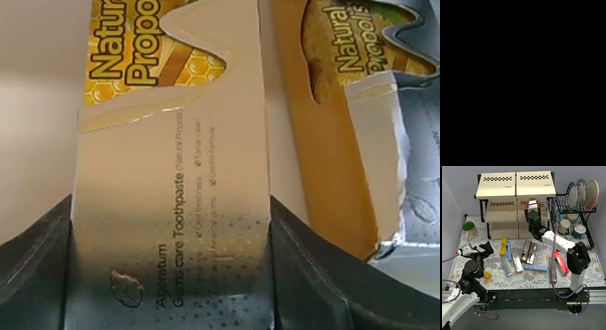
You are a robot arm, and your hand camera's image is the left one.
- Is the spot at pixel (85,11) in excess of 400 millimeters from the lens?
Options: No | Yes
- No
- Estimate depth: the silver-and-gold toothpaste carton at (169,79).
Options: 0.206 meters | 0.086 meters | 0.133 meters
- 0.133 meters
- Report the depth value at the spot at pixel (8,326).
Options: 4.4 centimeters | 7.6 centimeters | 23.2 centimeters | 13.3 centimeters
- 7.6 centimeters
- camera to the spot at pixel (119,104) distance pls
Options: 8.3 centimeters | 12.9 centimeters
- 12.9 centimeters
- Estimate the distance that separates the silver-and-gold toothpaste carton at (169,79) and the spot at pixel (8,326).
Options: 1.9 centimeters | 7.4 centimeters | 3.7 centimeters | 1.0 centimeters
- 7.4 centimeters
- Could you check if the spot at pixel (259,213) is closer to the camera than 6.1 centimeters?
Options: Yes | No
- No
